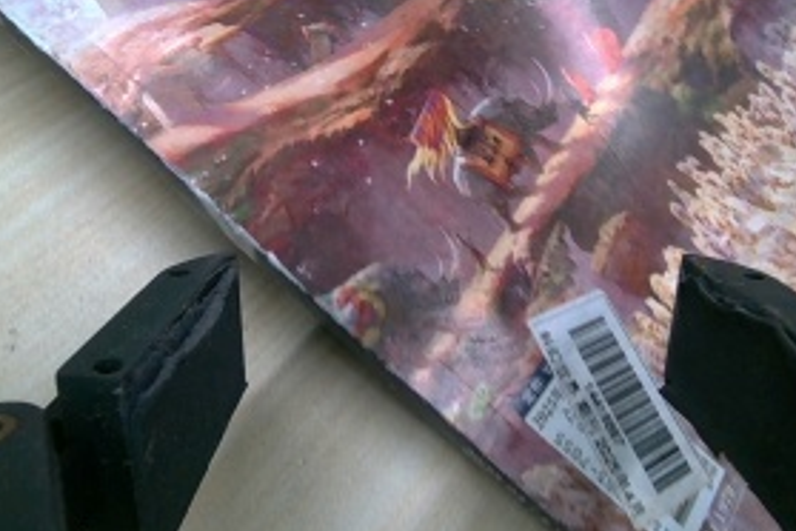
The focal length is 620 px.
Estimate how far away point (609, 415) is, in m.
0.12
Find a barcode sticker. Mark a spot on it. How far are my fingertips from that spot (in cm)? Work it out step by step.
Where the fingertips would meet: pixel (457, 304), depth: about 11.4 cm
Barcode sticker: pixel (620, 415), depth: about 11.7 cm
Forward = object depth - fingertip depth = 11.7 - 11.4 = 0.3 cm
Right of the fingertips: about 3.1 cm
Down from the fingertips: about 2.1 cm
Total distance = sqrt(forward^2 + right^2 + down^2) = sqrt(0.3^2 + 3.1^2 + 2.1^2) = 3.8 cm
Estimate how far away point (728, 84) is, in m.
0.16
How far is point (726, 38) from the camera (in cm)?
16.7
